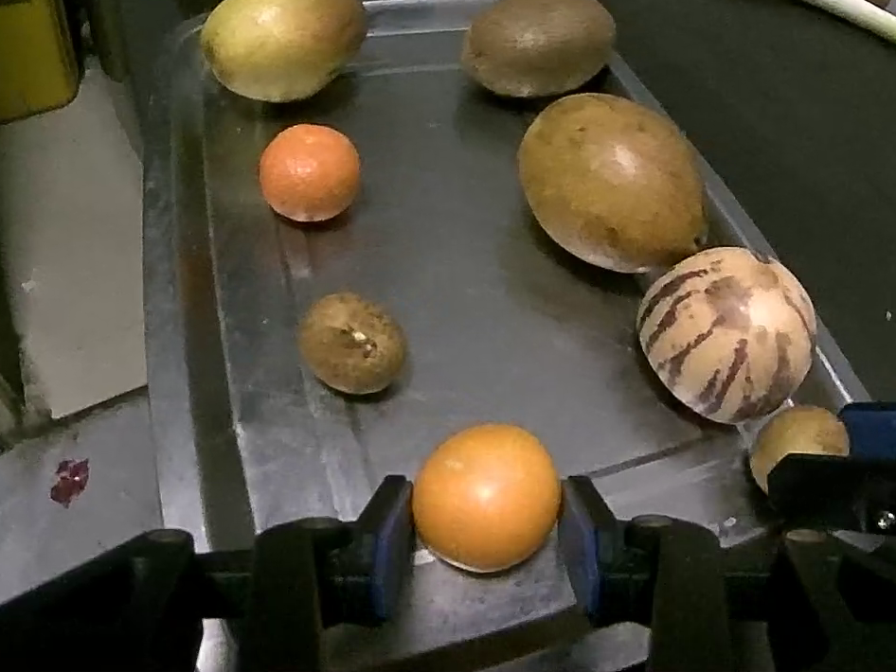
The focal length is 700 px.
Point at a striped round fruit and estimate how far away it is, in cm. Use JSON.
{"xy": [725, 326], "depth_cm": 18.3}
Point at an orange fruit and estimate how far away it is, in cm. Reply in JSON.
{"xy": [309, 168], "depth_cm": 21.9}
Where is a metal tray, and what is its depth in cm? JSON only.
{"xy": [519, 334], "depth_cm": 22.2}
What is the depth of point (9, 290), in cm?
106.8
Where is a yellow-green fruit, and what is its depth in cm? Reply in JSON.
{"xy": [282, 35], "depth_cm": 24.1}
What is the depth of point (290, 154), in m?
0.22
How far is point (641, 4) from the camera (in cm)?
39.3
